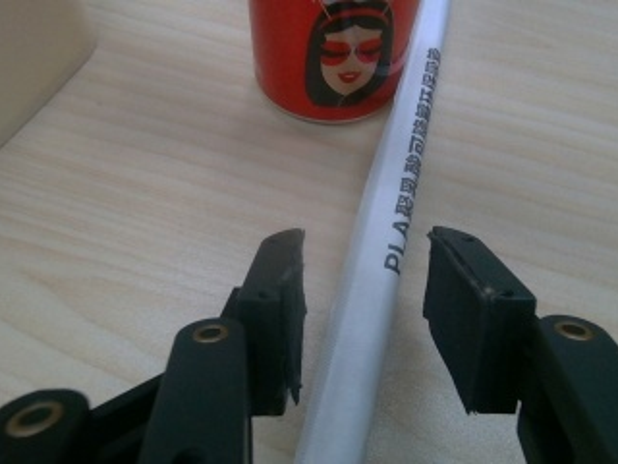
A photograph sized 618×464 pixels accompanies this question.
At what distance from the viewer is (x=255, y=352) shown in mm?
73

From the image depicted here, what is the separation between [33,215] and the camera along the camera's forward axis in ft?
0.443

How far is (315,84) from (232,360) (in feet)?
0.350

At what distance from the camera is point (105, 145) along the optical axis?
0.149 metres

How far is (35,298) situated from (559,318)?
131mm

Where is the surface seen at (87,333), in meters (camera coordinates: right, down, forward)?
(-0.061, 0.028, 0.118)

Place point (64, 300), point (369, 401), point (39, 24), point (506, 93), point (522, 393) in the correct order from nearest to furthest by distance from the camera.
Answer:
point (522, 393) → point (369, 401) → point (64, 300) → point (39, 24) → point (506, 93)

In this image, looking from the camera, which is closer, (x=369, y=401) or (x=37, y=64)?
(x=369, y=401)

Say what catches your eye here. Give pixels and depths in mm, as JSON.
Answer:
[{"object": "white paper-wrapped straw", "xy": [377, 261], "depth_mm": 113}, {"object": "red drink can", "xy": [335, 58], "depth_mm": 134}]

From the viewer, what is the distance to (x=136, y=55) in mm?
172

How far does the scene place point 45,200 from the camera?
5.43 inches

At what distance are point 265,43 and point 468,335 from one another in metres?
0.112

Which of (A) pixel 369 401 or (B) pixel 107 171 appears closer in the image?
(A) pixel 369 401

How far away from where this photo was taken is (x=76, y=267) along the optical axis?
127 mm

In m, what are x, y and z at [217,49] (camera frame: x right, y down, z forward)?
(-0.038, -0.076, 0.176)

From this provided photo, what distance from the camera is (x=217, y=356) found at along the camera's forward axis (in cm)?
6.1

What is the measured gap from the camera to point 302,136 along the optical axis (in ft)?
0.505

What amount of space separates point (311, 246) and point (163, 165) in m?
0.059
